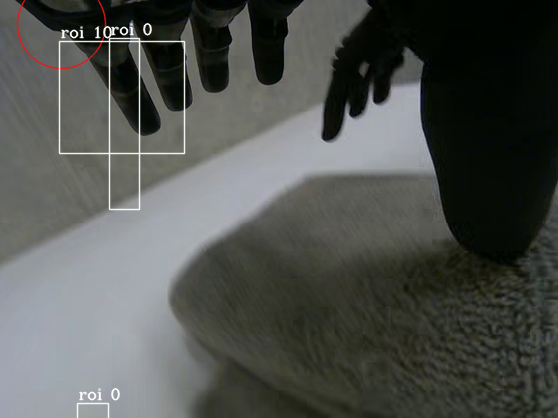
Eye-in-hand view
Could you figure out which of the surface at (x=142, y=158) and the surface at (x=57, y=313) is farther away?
the surface at (x=142, y=158)
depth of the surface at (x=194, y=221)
0.430m
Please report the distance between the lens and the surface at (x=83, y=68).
0.573m
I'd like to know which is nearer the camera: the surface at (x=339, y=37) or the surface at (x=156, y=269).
the surface at (x=156, y=269)
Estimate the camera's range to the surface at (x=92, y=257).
0.434m
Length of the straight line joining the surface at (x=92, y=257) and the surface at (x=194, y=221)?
0.140m
